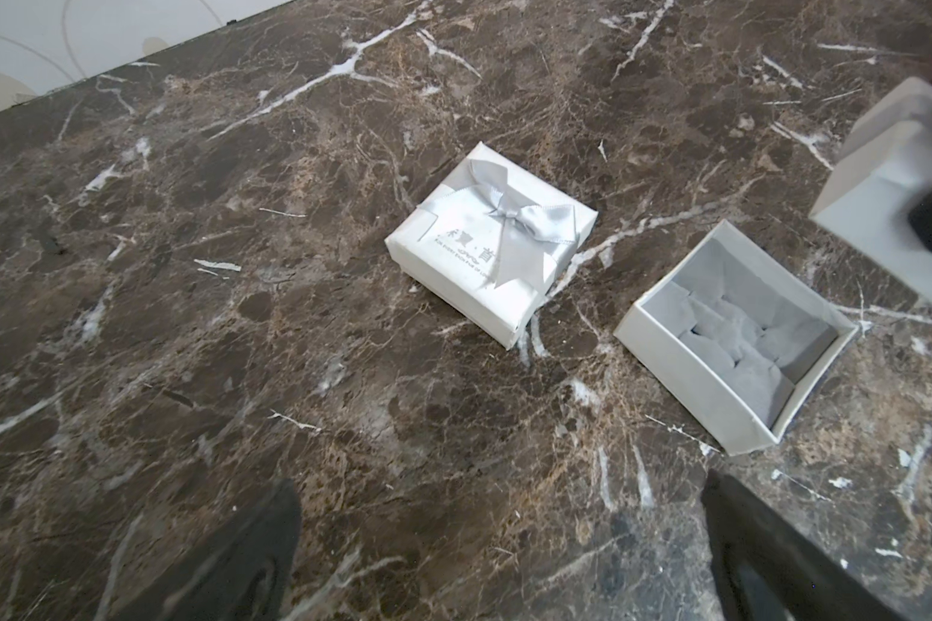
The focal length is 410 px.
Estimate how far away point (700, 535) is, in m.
0.169
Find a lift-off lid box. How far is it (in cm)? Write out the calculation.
Pixel: (733, 342)
Edges: (680, 402), (791, 274)
Span in pixels = sqrt((791 - 680)^2 + (402 - 274)^2) = 169 px
Real span: about 7.5 cm
Depth = focal length * real span / span in pixels = 410 * 7.5 / 169 = 18.2 cm
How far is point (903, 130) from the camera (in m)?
0.137
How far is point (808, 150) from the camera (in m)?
0.278
